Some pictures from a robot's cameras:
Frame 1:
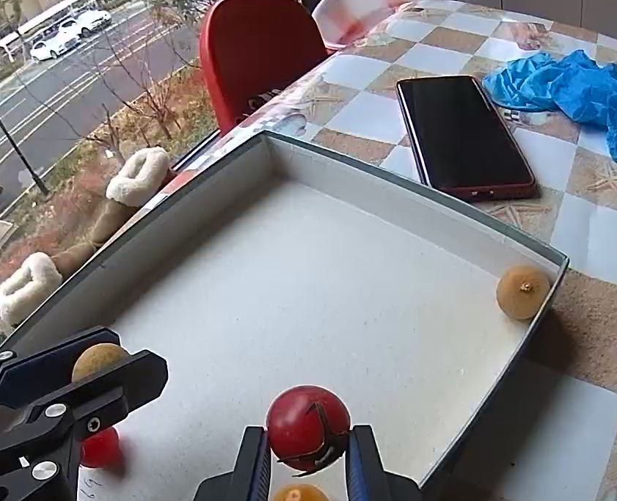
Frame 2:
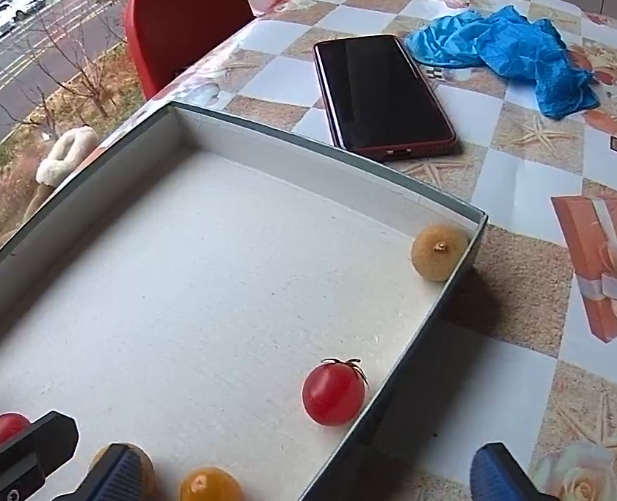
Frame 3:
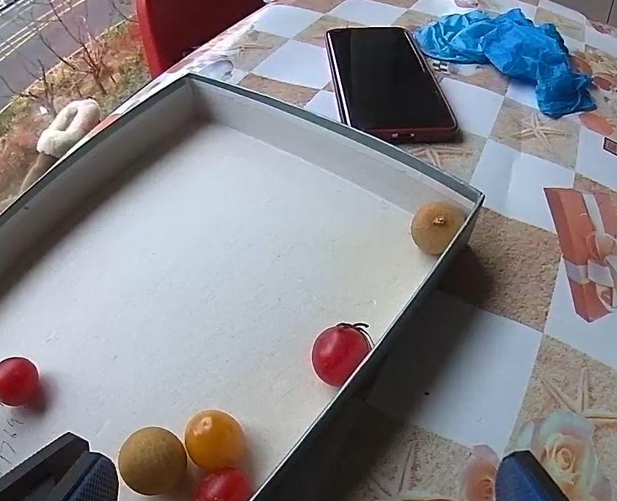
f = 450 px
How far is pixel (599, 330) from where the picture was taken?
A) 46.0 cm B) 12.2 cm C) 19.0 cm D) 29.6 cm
C
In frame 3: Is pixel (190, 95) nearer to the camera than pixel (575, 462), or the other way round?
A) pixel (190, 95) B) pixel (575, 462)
B
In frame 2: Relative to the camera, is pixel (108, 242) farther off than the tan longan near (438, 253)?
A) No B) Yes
B
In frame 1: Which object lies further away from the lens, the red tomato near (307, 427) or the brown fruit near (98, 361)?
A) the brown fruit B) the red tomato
A
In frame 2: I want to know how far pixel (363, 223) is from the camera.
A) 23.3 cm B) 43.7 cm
A
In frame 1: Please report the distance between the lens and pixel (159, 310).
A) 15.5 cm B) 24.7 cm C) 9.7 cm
B
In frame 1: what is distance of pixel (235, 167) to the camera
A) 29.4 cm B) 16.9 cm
A
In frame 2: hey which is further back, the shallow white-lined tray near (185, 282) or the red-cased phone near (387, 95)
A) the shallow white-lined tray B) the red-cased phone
B
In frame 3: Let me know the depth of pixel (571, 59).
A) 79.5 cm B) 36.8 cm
B
